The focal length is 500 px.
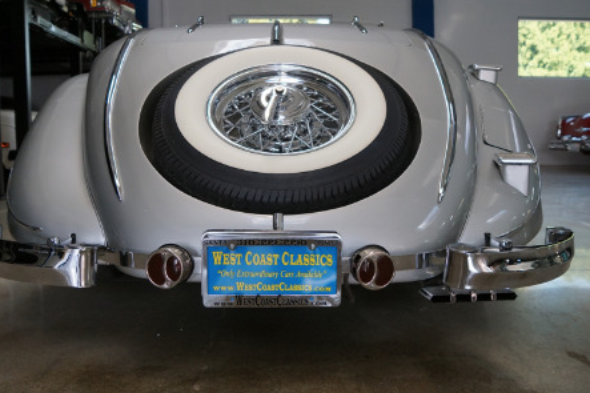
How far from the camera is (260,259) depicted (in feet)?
3.94

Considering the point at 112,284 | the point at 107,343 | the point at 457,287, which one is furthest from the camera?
the point at 112,284

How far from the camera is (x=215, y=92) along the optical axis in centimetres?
150

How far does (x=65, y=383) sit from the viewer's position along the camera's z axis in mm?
1331

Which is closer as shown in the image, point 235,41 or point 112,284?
point 235,41

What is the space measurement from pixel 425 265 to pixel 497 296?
199 mm

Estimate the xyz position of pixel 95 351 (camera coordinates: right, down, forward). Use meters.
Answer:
(-0.60, 0.47, 1.52)

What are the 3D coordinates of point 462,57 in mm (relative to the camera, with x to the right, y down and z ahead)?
(3525, -2912, 10335)

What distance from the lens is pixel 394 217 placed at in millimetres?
1342

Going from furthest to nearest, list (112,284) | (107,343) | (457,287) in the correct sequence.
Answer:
(112,284) > (107,343) > (457,287)

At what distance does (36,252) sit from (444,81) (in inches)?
52.2

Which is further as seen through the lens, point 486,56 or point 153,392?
point 486,56

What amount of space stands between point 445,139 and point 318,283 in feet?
1.98

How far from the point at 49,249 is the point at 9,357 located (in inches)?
16.6

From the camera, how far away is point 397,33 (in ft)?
6.02

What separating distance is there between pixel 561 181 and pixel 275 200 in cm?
676

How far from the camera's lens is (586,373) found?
137 centimetres

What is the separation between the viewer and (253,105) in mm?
1593

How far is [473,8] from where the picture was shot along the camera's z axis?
10.3 m

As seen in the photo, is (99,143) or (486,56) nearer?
(99,143)

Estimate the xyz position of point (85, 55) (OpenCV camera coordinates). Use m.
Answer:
(-3.34, -2.26, 7.90)

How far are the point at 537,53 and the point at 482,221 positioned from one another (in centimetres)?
1078

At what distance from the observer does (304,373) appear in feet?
4.50
